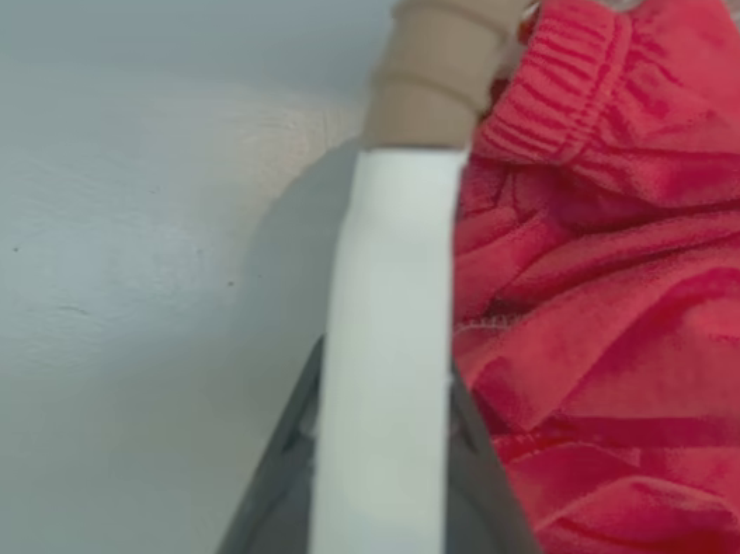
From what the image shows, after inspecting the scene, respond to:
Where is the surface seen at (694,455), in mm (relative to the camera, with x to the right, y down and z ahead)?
(65, 36, 134)

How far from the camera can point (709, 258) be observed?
0.413 ft

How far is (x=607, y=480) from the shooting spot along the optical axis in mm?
128

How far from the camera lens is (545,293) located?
0.453 feet

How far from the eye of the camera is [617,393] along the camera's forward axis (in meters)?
0.13

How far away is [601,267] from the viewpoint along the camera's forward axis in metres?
0.14

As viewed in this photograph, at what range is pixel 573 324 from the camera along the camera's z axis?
12.5 cm

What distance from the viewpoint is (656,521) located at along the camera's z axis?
0.429 ft

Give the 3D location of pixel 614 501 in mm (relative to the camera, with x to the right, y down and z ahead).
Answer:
(47, 44, 129)

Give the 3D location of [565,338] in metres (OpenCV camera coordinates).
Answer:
(0.036, 0.011, 0.125)

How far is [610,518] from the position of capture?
13.0 centimetres

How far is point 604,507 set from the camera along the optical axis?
13.0 centimetres
